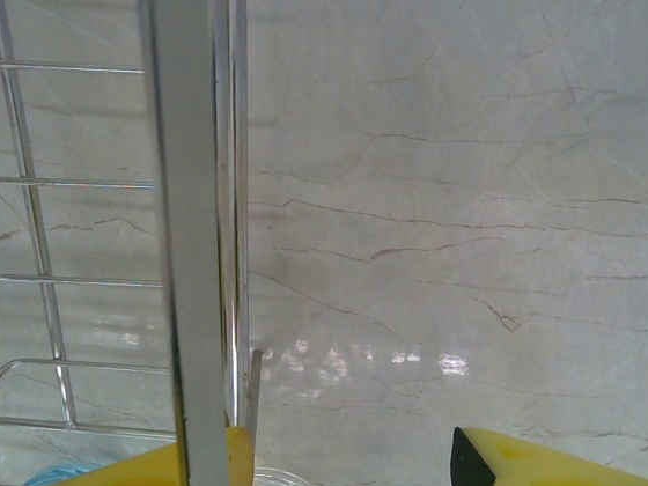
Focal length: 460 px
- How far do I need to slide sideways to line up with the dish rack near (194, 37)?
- left by 0.6in
